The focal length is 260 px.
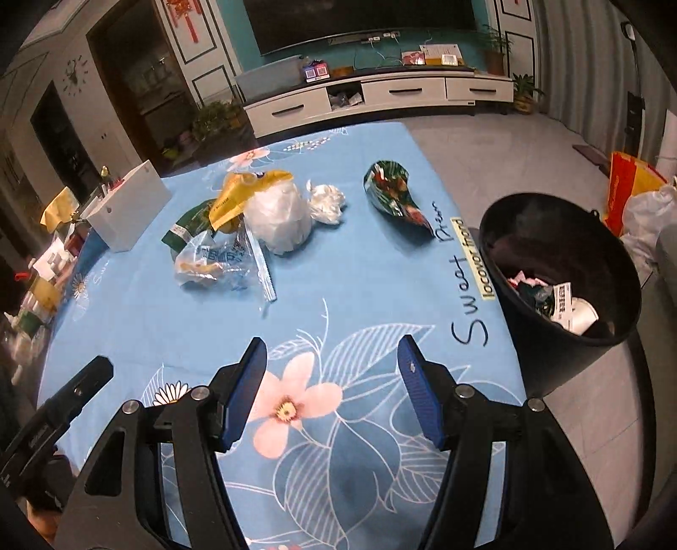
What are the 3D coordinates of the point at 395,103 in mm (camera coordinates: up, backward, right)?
(1190, -1487, 420)

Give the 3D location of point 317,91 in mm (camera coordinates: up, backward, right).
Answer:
(1238, -1434, -115)

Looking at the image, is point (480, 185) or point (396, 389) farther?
point (480, 185)

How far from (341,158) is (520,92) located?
7.379 ft

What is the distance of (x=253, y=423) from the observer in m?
0.174

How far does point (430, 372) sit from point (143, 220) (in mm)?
602

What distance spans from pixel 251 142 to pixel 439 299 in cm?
191.1

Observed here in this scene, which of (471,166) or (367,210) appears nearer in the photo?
(367,210)

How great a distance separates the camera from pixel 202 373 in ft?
0.693

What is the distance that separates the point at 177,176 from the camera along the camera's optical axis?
604 mm

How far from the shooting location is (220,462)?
0.508 ft

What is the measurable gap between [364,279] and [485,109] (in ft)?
7.111

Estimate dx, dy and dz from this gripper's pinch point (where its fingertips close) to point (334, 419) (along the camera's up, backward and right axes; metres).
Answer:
(-0.066, -0.038, -0.001)

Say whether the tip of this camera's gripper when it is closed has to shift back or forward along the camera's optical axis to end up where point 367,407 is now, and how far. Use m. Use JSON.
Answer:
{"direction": "forward", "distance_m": 0.038}

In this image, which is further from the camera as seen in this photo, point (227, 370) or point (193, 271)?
point (193, 271)

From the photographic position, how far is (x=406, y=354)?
0.107 metres

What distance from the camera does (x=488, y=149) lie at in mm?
1140

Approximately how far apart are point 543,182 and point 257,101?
1815 millimetres

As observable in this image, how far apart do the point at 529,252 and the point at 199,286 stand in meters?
0.449

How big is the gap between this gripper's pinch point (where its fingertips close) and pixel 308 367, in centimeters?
8.0

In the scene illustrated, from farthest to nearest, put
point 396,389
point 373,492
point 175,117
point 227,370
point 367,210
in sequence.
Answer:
point 175,117 > point 367,210 > point 396,389 > point 373,492 > point 227,370

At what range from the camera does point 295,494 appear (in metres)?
0.133

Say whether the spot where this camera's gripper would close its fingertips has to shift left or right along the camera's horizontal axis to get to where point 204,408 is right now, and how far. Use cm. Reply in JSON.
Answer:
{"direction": "left", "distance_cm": 4.2}

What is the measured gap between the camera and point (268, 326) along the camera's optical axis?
23.1 centimetres

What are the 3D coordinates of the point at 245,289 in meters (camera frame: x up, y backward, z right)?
(-0.015, -0.266, -0.095)

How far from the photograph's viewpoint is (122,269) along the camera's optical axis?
38.3cm

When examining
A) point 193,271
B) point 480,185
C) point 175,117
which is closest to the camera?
point 193,271
